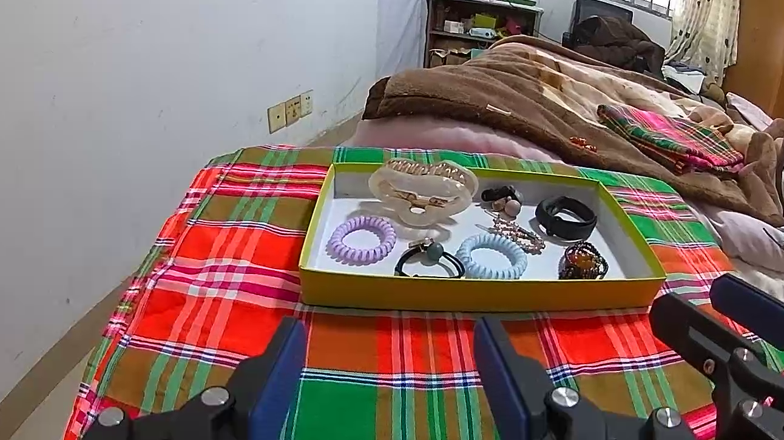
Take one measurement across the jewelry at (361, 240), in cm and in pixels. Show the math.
Actual size ~ 5.2 cm
Edges: (329, 240), (395, 240)
Apparent size = 395 - 329 = 66 px
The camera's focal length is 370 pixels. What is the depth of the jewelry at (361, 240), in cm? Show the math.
Distance = focal length * actual size / apparent size = 370 * 5.2 / 66 = 29.2 cm
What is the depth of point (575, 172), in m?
0.425
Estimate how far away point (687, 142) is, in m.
0.686
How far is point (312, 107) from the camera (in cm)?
137.9
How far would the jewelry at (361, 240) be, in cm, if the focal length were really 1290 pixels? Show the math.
Distance = focal length * actual size / apparent size = 1290 * 5.2 / 66 = 101.6 cm
